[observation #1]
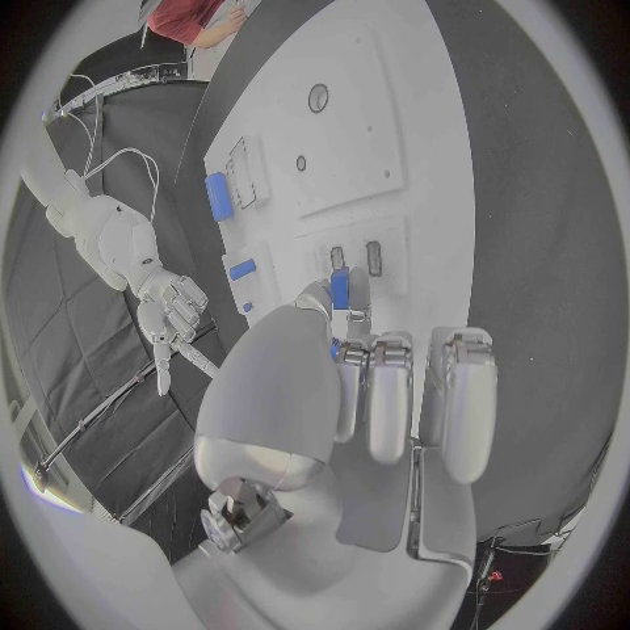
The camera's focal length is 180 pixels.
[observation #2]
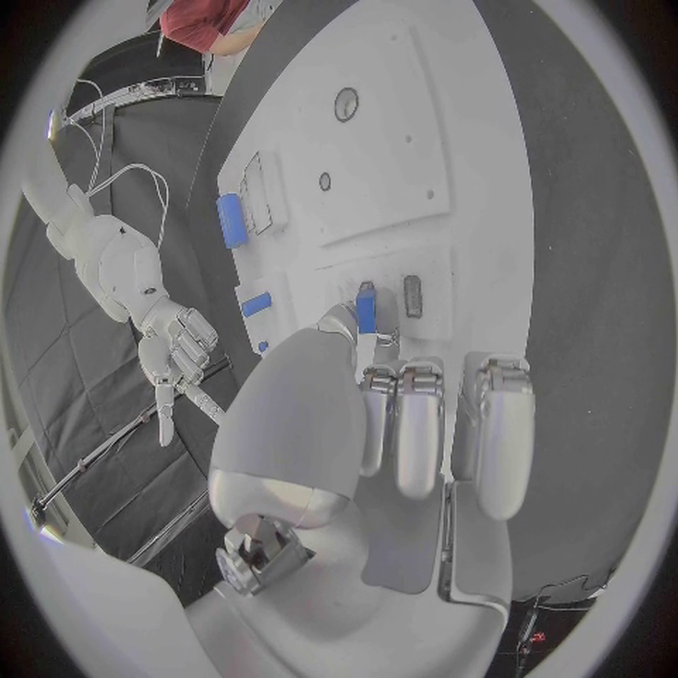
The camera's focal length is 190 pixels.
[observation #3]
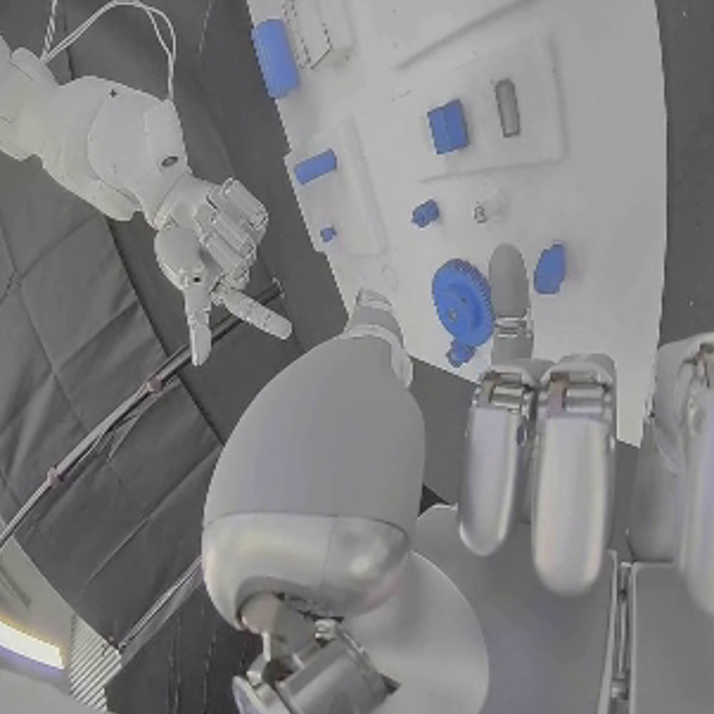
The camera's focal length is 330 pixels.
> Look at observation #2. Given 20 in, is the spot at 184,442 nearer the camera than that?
nope
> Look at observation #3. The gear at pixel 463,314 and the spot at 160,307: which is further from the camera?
spot at 160,307
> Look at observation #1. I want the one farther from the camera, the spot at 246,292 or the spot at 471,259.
spot at 246,292
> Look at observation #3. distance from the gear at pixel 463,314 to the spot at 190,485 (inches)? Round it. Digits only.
47
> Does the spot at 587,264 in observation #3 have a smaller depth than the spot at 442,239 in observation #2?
nope
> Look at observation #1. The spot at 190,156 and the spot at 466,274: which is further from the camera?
spot at 190,156
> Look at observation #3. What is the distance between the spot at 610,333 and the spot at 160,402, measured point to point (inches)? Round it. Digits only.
48
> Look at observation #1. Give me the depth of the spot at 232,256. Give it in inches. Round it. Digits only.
11
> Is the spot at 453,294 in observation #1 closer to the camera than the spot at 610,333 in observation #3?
yep
